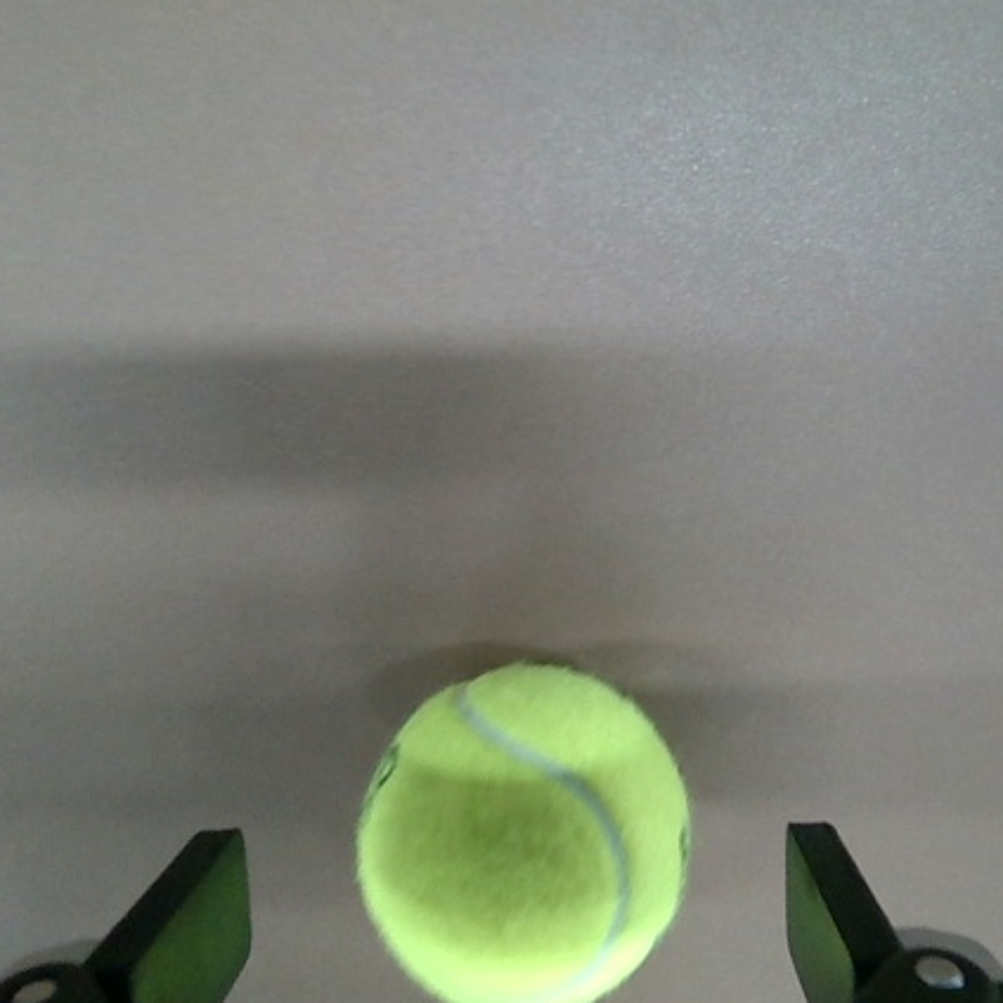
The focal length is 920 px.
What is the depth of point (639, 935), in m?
0.167
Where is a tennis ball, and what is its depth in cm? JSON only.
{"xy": [521, 831], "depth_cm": 16.2}
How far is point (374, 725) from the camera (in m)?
0.211
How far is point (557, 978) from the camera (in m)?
0.162
